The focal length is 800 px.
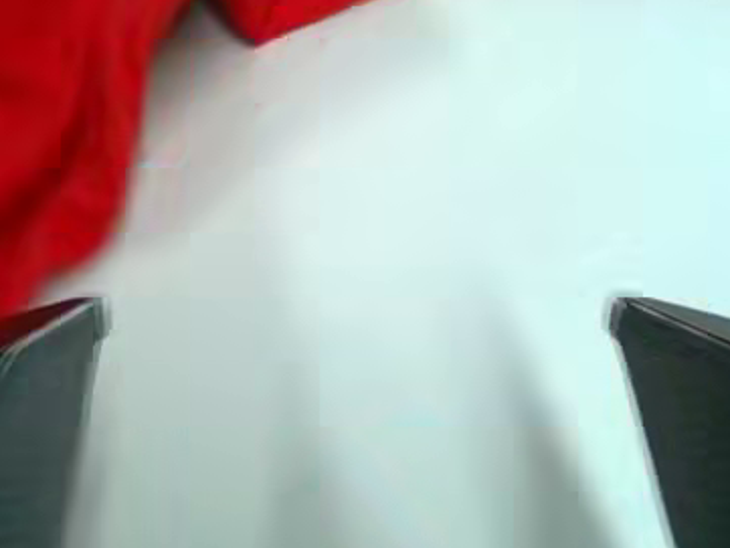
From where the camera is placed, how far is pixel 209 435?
128mm

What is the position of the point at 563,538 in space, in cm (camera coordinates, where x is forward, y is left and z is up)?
(11.4, -2.8, -3.7)

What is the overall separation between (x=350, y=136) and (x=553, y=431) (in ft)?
0.27

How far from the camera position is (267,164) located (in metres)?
0.17

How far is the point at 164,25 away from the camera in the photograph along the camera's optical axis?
0.16m

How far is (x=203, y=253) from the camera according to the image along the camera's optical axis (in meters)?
0.15

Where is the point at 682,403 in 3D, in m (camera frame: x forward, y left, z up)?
(0.087, -0.034, -0.014)

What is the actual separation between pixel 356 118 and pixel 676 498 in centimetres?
11.4

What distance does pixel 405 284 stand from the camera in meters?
0.15

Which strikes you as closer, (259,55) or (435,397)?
(435,397)

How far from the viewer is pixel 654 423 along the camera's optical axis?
9.6 centimetres

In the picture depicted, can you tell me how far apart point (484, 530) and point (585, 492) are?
16 mm

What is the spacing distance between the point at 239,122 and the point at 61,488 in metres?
0.11

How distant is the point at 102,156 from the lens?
153 millimetres

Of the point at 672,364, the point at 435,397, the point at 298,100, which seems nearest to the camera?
the point at 672,364

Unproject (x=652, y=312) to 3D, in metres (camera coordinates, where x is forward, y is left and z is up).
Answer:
(0.096, -0.034, -0.005)

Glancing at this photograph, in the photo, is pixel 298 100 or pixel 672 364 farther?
pixel 298 100

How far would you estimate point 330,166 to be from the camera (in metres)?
0.17

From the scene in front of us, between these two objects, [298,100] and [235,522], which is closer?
[235,522]

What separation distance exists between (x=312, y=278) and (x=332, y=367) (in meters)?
0.02

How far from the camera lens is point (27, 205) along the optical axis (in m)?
0.15

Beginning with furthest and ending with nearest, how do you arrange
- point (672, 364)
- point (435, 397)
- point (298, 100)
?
point (298, 100), point (435, 397), point (672, 364)

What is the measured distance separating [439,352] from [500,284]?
0.02 metres
